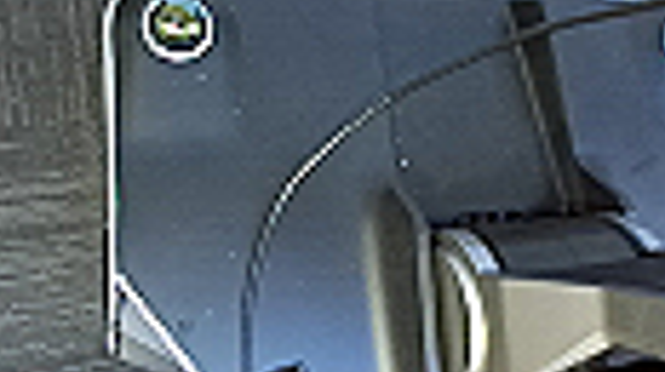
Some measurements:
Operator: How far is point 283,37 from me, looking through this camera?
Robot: 44.0 cm
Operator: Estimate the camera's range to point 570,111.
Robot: 50.2 cm
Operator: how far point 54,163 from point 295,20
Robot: 37.2 cm
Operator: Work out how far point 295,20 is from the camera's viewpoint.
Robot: 44.5 cm
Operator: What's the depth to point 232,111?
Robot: 41.5 cm
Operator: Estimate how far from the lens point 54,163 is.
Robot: 63.4 cm
